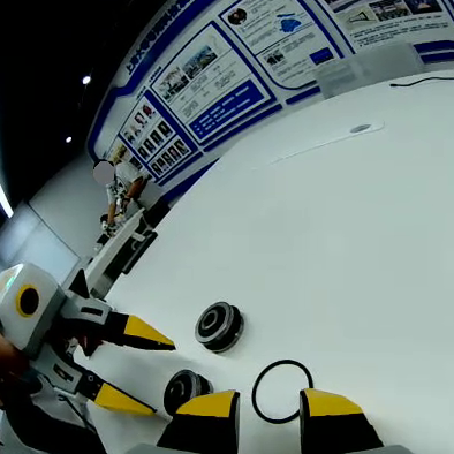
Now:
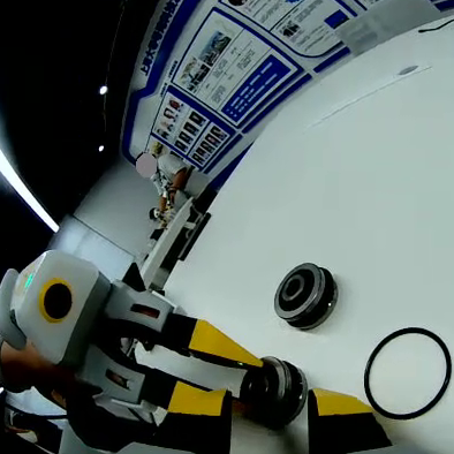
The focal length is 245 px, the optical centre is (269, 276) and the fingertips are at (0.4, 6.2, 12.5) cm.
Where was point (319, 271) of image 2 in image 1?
[230, 309]
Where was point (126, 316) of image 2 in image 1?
[78, 316]
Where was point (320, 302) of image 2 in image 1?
[228, 333]
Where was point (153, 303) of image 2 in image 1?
[97, 305]
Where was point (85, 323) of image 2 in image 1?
[46, 321]
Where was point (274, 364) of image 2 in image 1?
[190, 375]
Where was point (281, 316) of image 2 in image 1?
[199, 340]
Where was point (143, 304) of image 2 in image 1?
[90, 306]
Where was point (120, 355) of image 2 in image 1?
[65, 355]
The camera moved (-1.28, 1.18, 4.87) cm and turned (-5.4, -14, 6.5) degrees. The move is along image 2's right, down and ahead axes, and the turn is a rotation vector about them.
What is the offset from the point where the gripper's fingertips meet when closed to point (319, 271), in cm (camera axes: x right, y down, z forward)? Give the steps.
Match in image 1: (230, 309)
Lens distortion: too large to triangulate
Depth by eye ≈ 15.1 cm
Right of the camera = (x - centre x) × depth / focal length = (319 - 269) × 15.1 / 245 = 3.1 cm
Down from the camera = (y - centre y) × depth / focal length = (271 - 276) × 15.1 / 245 = -0.3 cm
From the fingertips = (right, down, depth) - fingertips = (3.1, -0.3, 15.1) - (0.4, 6.2, 12.5) = (2.7, -6.5, 2.6) cm
Between the fingers? no
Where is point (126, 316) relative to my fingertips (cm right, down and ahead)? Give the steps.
Match in image 1: (78, 316)
Lens distortion: too large to triangulate
Depth by eye ≈ 14.9 cm
Right of the camera ≈ -10.1 cm
Down from the camera ≈ 2.8 cm
From the fingertips = (right, down, depth) - fingertips = (-10.1, 2.8, 14.9) - (0.4, 6.2, 12.5) = (-10.5, -3.4, 2.4) cm
Between the fingers? no
